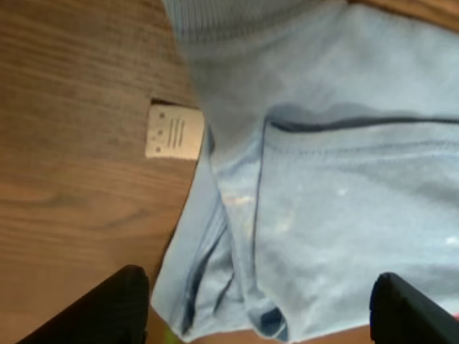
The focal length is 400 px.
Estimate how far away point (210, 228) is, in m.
0.209
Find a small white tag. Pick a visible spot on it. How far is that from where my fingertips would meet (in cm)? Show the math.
Where the fingertips would meet: pixel (259, 287), depth ≈ 9.5 cm
Small white tag: pixel (175, 126), depth ≈ 16.5 cm
Ahead = object depth - fingertip depth = 16.5 - 9.5 = 7.0 cm
Right of the fingertips ≈ -3.5 cm
Down from the fingertips ≈ -4.1 cm
Total distance = sqrt(ahead^2 + right^2 + down^2) = sqrt(7.0^2 + (-3.5)^2 + (-4.1)^2) = 8.8 cm
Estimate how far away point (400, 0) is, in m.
0.138
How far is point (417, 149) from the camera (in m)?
0.178
